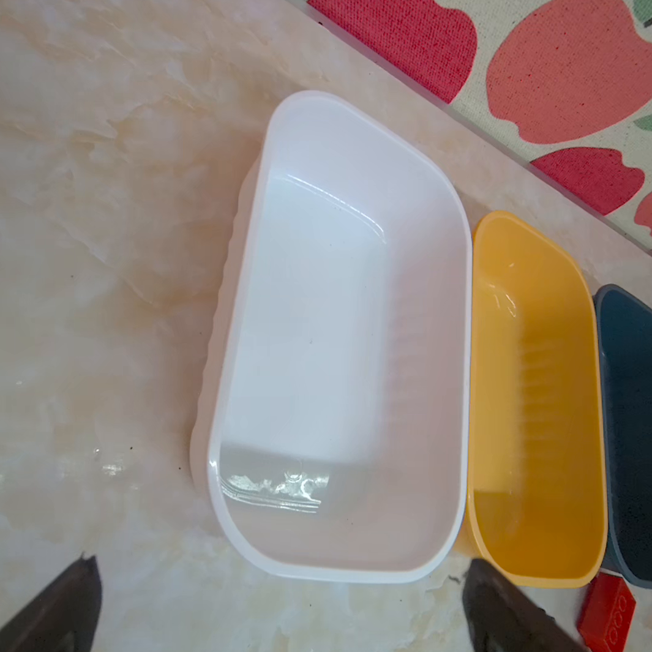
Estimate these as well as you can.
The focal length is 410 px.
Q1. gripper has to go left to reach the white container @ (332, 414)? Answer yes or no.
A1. No

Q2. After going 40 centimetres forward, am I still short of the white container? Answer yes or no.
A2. No

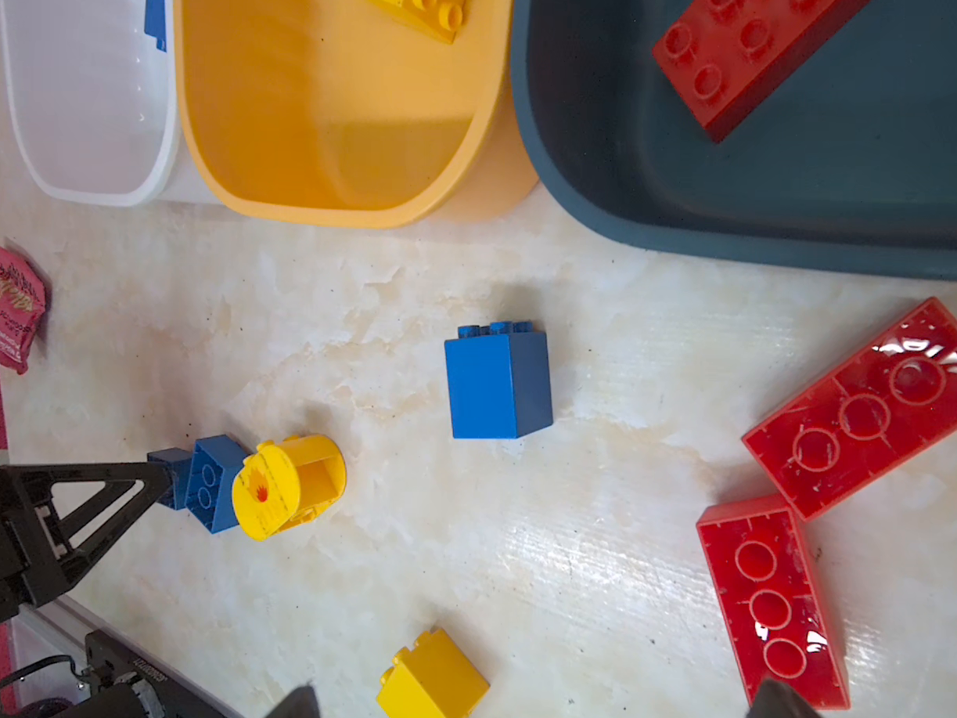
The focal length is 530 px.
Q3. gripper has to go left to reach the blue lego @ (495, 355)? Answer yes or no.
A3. Yes

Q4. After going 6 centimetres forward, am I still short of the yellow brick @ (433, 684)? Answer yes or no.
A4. Yes

